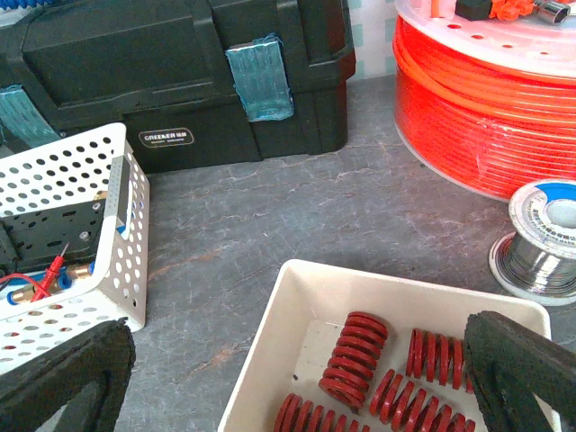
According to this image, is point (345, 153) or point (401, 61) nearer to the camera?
point (401, 61)

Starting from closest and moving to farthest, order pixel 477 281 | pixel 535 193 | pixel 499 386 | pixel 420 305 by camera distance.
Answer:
pixel 499 386
pixel 420 305
pixel 535 193
pixel 477 281

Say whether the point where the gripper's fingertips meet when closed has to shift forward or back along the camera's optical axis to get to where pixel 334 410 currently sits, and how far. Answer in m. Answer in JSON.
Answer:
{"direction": "forward", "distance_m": 0.108}

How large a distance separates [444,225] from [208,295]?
8.35 inches

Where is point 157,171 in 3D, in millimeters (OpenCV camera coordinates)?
(-154, -52, 422)

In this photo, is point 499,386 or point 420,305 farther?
point 420,305

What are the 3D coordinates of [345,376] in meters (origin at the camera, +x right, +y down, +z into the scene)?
(0.035, 0.096, 0.206)

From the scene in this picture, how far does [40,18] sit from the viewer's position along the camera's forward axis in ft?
1.032

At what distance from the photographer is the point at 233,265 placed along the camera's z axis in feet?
1.039

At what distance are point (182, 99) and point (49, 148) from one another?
0.156 m

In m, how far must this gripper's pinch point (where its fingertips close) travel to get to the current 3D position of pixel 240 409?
0.110

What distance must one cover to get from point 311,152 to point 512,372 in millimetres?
328

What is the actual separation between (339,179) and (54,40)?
28.9 centimetres

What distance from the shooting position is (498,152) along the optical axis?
0.271m

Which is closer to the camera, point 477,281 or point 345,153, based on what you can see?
point 477,281

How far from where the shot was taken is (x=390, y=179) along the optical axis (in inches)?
13.64

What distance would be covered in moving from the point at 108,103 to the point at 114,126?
24mm

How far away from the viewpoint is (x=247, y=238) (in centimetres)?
33.3

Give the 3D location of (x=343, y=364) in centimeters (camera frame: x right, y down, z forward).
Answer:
(3.5, 9.1, 21.2)

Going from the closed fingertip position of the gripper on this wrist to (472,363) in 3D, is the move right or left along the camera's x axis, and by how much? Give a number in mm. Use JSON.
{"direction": "right", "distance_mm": 50}

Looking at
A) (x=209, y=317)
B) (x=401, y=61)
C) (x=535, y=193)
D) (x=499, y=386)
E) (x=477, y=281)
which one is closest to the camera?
(x=499, y=386)

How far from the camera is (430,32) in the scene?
0.875 ft

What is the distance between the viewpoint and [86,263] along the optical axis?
33.5 cm

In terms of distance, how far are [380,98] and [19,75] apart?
15.10 inches

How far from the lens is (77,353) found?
7.5 centimetres

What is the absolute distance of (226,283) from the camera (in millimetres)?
305

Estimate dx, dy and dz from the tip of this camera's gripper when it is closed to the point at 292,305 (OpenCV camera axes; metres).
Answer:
(0.004, 0.027, 0.134)
